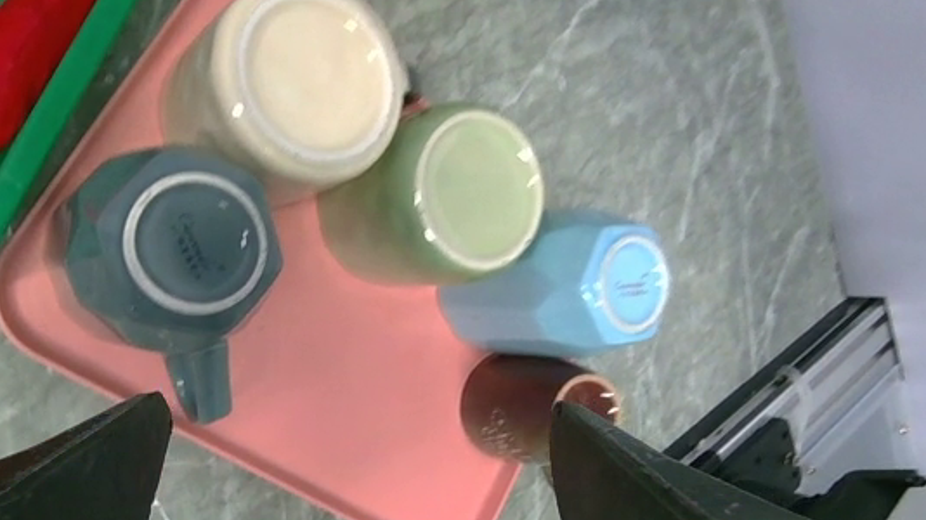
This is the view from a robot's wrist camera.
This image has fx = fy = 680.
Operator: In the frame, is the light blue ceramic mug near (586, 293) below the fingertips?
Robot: No.
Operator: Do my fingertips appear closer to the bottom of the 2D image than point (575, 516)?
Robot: No.
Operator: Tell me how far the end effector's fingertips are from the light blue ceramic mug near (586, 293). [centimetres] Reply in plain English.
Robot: The gap from the gripper tips to the light blue ceramic mug near (586, 293) is around 19.7 cm.
